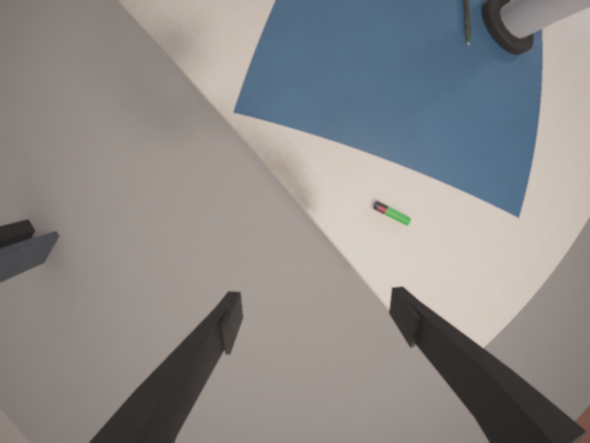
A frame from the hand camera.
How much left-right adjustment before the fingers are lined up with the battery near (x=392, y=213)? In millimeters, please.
right by 88
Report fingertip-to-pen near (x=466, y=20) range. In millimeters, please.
376
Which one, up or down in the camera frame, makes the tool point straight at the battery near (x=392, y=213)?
up
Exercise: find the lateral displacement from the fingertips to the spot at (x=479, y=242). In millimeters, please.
right by 219
